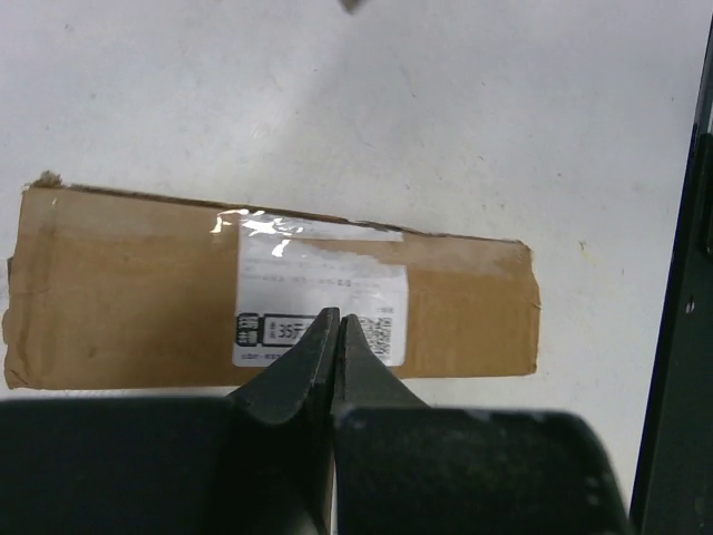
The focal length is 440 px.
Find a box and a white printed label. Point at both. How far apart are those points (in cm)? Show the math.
Box: pixel (139, 290), depth ~ 16.1 cm
White printed label: pixel (293, 279), depth ~ 18.2 cm
Difference in the image plane ~ 5.4 cm
Depth difference = 18.2 - 16.1 = 2.1 cm
Distance = sqrt(difference in the image plane**2 + depth difference**2) = sqrt(5.4**2 + 2.1**2) = 5.8 cm
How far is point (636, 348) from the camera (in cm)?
36.4
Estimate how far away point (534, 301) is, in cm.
22.9
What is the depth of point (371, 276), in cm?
19.1
